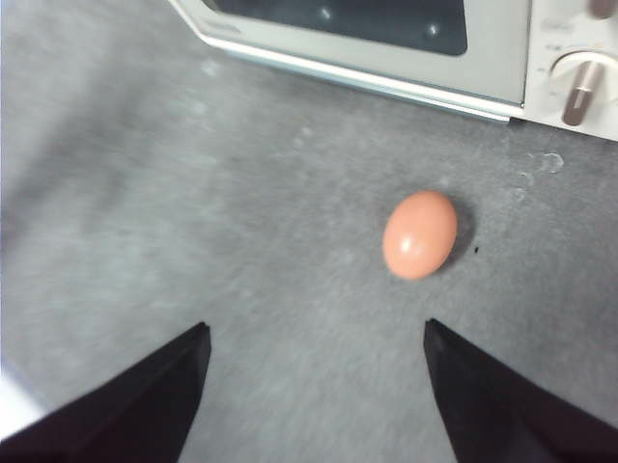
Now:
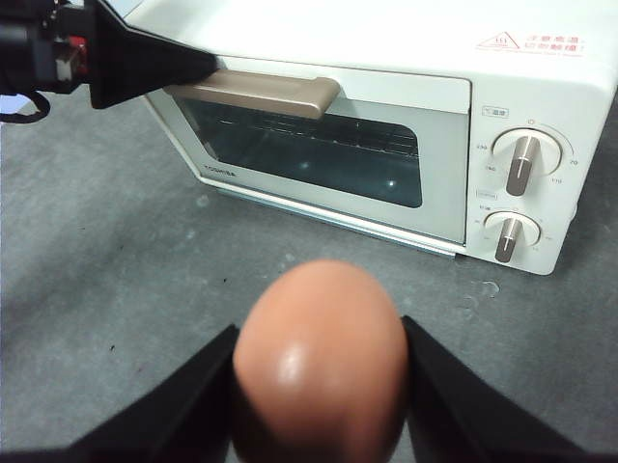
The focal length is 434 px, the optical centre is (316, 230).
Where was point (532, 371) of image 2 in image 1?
[594, 264]
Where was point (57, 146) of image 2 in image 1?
[58, 13]
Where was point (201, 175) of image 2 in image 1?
[202, 33]
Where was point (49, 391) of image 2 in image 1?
[68, 274]
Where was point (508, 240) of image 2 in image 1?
[582, 93]
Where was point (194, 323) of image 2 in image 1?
[204, 207]
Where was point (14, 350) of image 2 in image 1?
[32, 234]
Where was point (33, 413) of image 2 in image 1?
[54, 295]
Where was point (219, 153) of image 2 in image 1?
[219, 2]
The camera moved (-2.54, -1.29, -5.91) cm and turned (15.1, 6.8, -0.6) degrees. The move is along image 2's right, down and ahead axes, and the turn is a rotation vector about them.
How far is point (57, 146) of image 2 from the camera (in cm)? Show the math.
In image 1: (58, 13)
Lens distortion: small
Corrected for the turn = (58, 13) rotated by (-15.1, -6.8, 0.6) degrees = (13, 128)
Parallax in x = 13 - 57 = -44 px
Pixels from centre = 13 - 316 = -303 px
Depth = (focal length · move right - pixels from centre · move ahead) / parallax = (434 · (-2.54) - (-303) · (-5.91)) / (-44) = (-1102.36 - 1790.73) / (-44) = -2893.09 / (-44) = 65.8 cm
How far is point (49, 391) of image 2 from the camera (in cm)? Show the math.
In image 1: (68, 274)
Lens distortion: small
Corrected for the turn = (68, 274) rotated by (-15.1, -6.8, 0.6) degrees = (-27, 402)
Parallax in x = -27 - 49 = -76 px
Pixels from centre = -27 - 316 = -343 px
Depth = (focal length · move right - pixels from centre · move ahead) / parallax = (434 · (-2.54) - (-343) · (-5.91)) / (-76) = (-1102.36 - 2027.13) / (-76) = -3129.49 / (-76) = 41.2 cm
